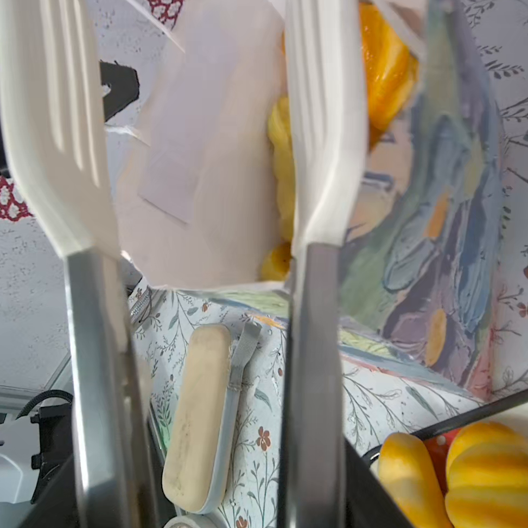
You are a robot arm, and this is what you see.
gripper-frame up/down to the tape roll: 0.355m down
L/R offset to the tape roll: 0.031m to the left
